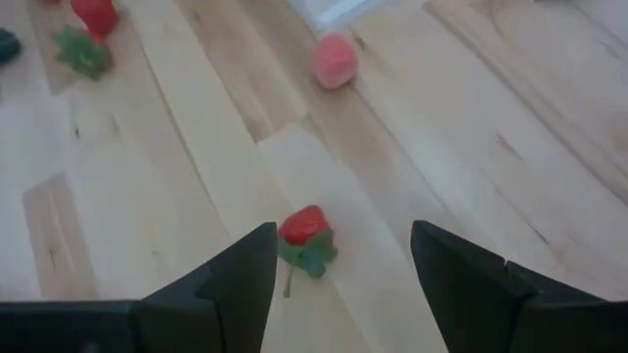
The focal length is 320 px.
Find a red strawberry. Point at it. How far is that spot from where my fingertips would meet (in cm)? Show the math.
Where the fingertips would meet: pixel (347, 232), depth ≈ 10.9 cm
Red strawberry: pixel (306, 222), depth ≈ 16.7 cm
Ahead = object depth - fingertip depth = 16.7 - 10.9 = 5.8 cm
Right of the fingertips ≈ -1.5 cm
Down from the fingertips ≈ 0.4 cm
Straight-line distance = √(ahead² + right² + down²) = √(5.8² + (-1.5)² + 0.4²) = 6.0 cm
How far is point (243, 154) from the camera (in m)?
0.219
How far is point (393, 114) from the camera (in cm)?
20.8
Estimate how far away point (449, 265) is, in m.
0.081
